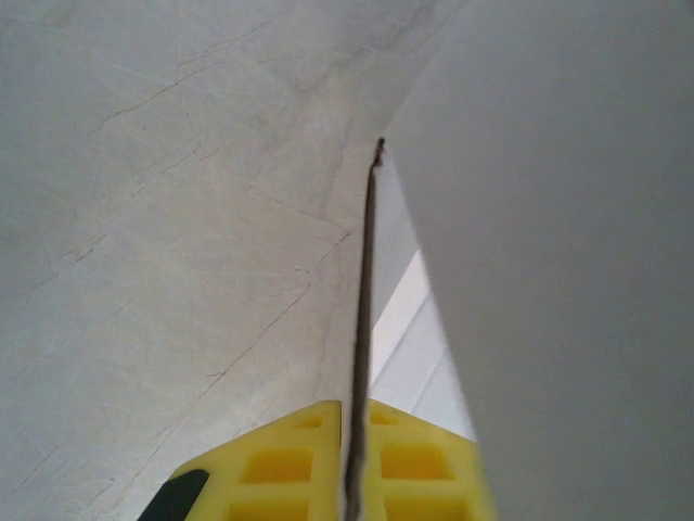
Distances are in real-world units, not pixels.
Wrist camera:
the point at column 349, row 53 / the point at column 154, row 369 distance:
199 millimetres
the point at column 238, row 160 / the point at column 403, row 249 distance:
103 millimetres
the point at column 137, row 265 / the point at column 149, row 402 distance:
61 millimetres
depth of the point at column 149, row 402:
187 millimetres
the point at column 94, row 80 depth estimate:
190 millimetres
